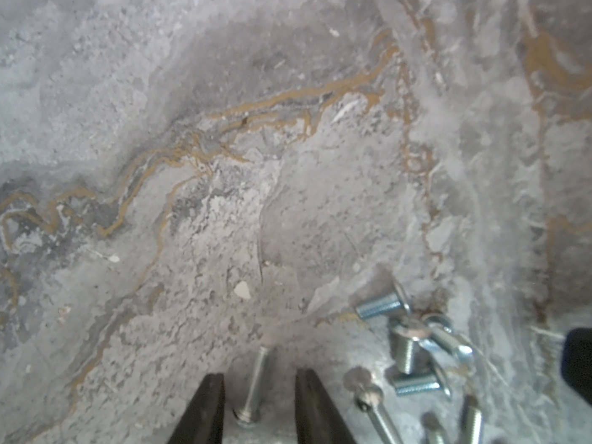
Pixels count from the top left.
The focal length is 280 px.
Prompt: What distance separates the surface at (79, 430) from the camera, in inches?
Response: 3.5 in

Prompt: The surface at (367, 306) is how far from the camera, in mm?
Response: 95 mm

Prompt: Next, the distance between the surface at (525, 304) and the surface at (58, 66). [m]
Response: 0.168 m

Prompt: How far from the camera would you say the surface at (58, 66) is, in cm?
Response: 8.4 cm

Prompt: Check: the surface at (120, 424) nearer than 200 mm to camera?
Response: yes

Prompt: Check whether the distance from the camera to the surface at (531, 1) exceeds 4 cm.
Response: yes

